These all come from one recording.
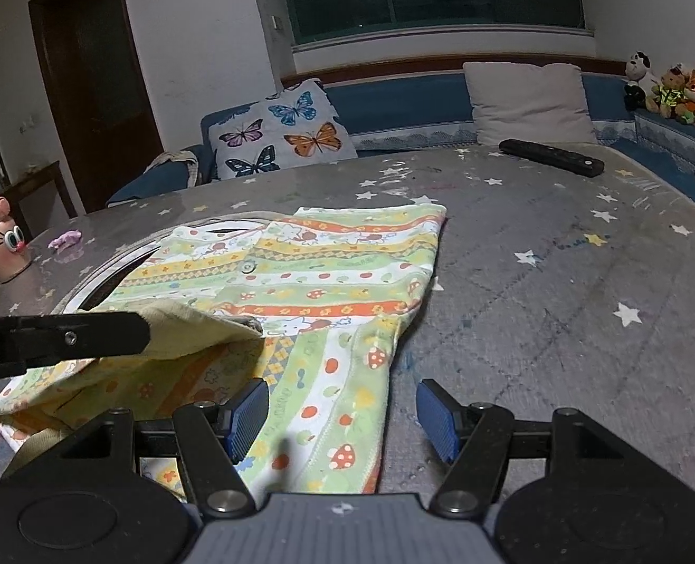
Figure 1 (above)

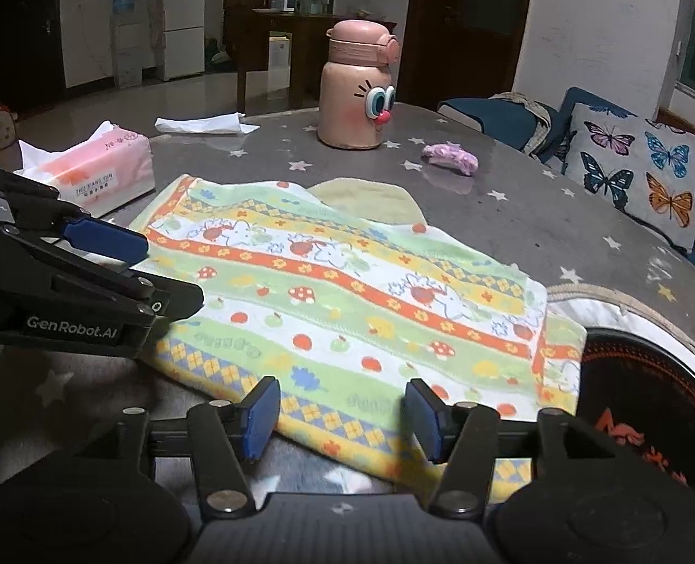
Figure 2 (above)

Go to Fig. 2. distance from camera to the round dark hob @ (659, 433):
183 millimeters
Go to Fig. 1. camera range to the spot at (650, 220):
315 millimeters
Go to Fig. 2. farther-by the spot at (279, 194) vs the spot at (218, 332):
98 millimeters
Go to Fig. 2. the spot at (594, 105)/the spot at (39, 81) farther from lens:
the spot at (39, 81)
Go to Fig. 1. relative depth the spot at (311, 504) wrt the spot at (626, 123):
-1471 millimeters
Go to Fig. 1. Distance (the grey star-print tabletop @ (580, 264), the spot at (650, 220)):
146 millimeters
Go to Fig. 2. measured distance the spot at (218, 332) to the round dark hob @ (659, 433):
280 millimeters
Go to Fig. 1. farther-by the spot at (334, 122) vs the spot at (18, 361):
1621 millimeters
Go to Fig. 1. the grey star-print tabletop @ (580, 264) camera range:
273 millimeters
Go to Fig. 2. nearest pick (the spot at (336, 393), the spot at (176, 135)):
the spot at (336, 393)
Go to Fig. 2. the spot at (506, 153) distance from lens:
522 millimeters
